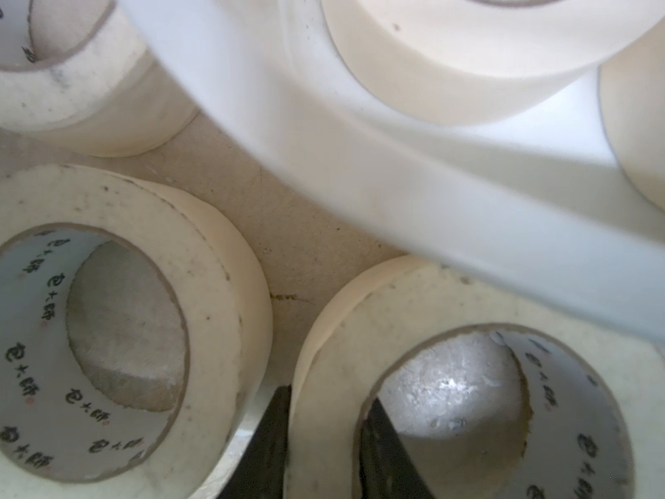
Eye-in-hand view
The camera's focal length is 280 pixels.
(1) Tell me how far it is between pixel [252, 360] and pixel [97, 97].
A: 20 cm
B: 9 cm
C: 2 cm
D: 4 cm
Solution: B
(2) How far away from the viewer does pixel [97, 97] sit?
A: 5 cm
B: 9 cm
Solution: B
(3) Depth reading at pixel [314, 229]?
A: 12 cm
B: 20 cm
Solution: A
